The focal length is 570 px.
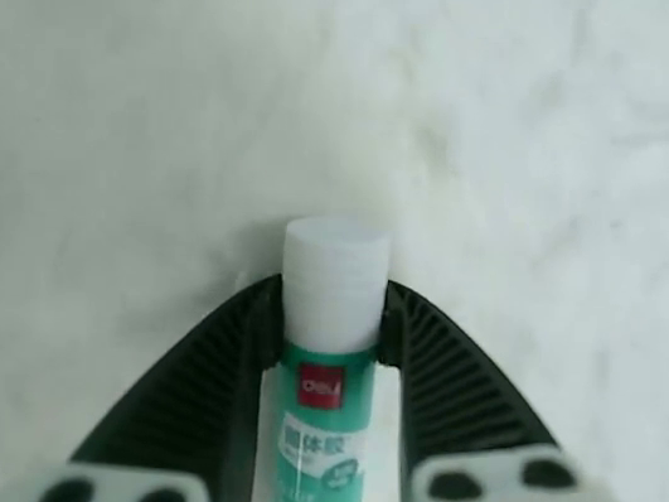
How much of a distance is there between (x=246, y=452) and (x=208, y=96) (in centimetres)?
8.0

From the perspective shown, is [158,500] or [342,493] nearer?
[158,500]

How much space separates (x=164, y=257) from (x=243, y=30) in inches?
2.26

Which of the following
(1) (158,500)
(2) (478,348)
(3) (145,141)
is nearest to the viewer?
(1) (158,500)

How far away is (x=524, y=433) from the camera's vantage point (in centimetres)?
9.0

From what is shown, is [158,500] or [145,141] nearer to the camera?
[158,500]

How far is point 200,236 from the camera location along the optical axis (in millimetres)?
142

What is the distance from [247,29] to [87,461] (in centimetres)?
9.5

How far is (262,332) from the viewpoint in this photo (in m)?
0.12

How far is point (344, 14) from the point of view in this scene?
0.14m

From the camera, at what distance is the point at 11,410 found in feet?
0.48

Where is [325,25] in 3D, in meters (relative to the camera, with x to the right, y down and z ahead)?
(-0.002, -0.054, 0.135)

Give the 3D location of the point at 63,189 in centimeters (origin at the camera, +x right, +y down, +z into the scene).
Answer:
(-6.4, -1.4, 13.7)

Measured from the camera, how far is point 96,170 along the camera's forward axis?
0.446ft

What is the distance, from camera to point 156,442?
9.0 centimetres

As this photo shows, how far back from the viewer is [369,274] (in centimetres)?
11.7

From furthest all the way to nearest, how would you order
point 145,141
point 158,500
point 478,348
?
1. point 145,141
2. point 478,348
3. point 158,500

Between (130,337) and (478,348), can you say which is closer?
(478,348)

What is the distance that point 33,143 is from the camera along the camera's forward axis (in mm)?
135

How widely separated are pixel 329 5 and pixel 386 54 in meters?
0.02

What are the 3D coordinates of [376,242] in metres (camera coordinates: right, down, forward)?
(0.009, -0.002, 0.116)

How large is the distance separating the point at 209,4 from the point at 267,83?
21 mm

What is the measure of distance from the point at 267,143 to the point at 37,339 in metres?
0.07
